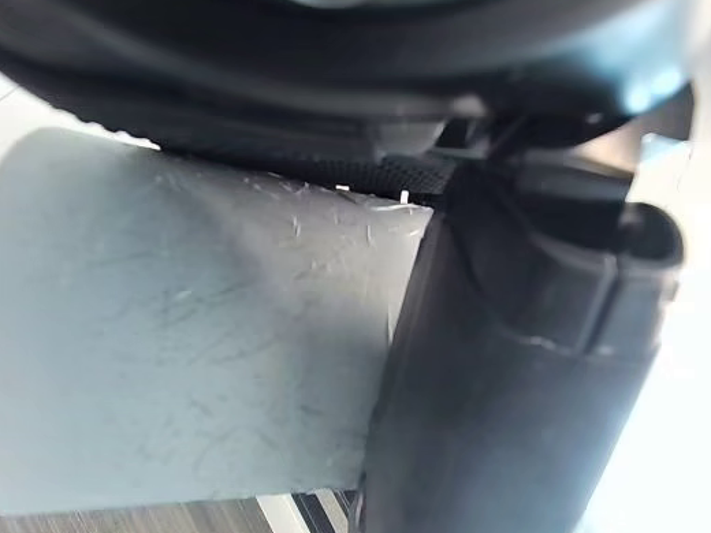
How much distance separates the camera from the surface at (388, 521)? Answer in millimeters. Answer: 69 mm
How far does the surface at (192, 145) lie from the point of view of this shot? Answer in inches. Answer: 2.9 in
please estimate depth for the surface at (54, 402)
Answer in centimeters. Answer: 7.4 cm
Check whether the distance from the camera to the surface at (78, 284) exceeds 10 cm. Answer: nope
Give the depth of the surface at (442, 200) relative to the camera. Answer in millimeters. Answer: 63 mm
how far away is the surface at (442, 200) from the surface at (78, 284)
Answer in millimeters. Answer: 62 mm
